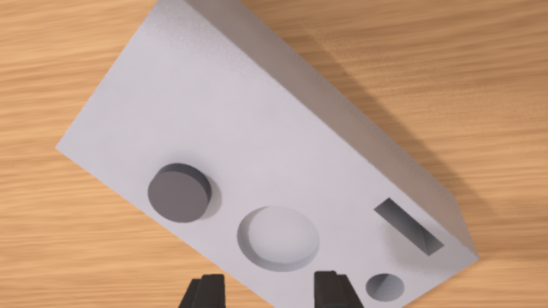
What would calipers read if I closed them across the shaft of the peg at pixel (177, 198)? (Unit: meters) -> 0.032
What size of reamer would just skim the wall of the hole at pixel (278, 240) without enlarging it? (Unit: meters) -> 0.046
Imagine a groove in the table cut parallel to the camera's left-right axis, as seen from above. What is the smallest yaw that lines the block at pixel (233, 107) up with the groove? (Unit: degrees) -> 41
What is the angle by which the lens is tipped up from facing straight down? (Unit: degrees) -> 29
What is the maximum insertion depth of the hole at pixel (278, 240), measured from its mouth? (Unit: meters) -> 0.008
